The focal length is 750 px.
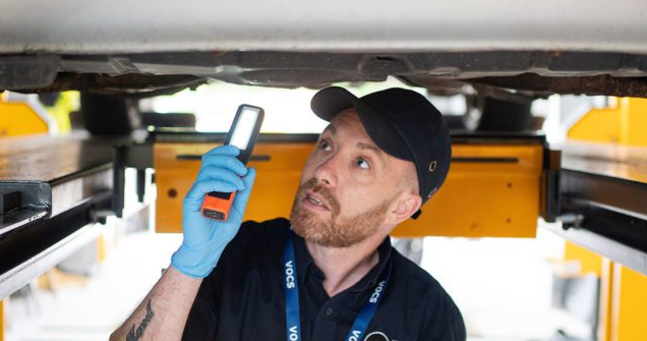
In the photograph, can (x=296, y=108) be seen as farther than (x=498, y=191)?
Yes

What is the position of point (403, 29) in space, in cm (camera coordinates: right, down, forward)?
(12, -21, 111)

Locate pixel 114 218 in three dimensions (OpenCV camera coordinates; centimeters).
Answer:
(-73, 17, 262)

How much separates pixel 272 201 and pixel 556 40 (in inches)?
54.5

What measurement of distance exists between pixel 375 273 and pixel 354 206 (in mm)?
166

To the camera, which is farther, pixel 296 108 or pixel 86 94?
pixel 296 108

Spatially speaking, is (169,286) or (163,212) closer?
(169,286)

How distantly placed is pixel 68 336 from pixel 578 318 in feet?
9.56

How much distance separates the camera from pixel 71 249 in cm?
220

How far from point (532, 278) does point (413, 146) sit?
12.4 feet

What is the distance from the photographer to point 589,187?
2287 millimetres

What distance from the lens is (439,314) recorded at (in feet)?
5.73

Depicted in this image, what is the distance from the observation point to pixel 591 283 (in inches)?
152

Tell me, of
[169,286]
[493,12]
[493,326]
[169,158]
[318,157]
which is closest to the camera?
[493,12]

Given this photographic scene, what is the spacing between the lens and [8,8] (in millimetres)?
1148

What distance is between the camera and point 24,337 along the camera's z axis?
13.9 feet

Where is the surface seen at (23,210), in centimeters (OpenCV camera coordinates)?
(-63, 8, 157)

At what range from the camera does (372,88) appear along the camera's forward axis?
691cm

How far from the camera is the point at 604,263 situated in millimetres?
3139

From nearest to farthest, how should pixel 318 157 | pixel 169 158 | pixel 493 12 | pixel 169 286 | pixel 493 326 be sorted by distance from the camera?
1. pixel 493 12
2. pixel 169 286
3. pixel 318 157
4. pixel 169 158
5. pixel 493 326

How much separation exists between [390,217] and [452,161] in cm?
69

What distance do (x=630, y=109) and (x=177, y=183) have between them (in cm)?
268

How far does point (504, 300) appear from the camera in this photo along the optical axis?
4837 millimetres
